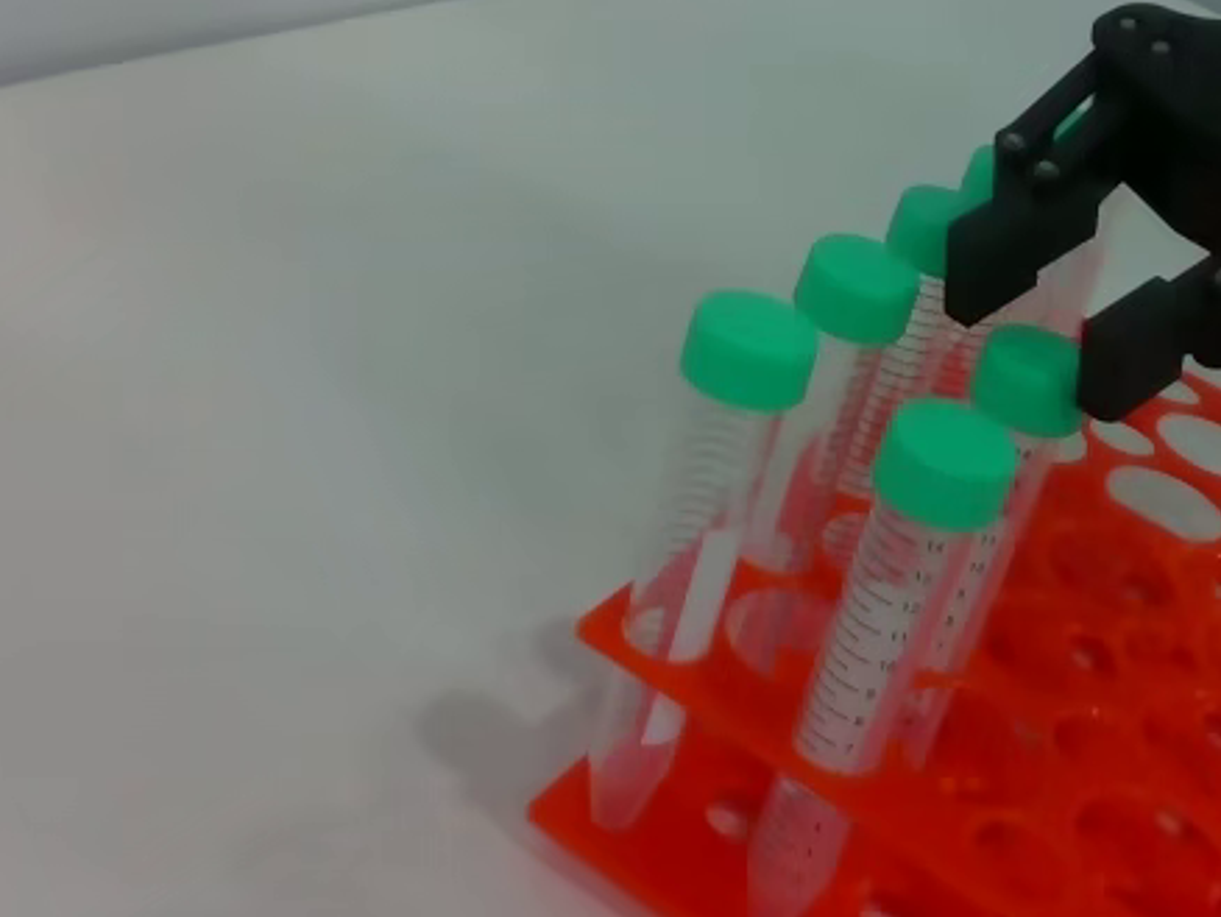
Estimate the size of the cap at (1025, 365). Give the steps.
Real size ~ 2.0 cm
Endpoints: (1025, 324), (1025, 436)
Apparent size = 436 - 324 = 112 px
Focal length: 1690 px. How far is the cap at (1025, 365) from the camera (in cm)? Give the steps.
Distance = focal length * real size / apparent size = 1690 * 2.0 / 112 = 30.2 cm
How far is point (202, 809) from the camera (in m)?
0.307
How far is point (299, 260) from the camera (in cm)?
46.8
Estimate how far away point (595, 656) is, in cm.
36.9
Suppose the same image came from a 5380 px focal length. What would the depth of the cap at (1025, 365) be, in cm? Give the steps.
Distance = focal length * real size / apparent size = 5380 * 2.0 / 112 = 96.1 cm
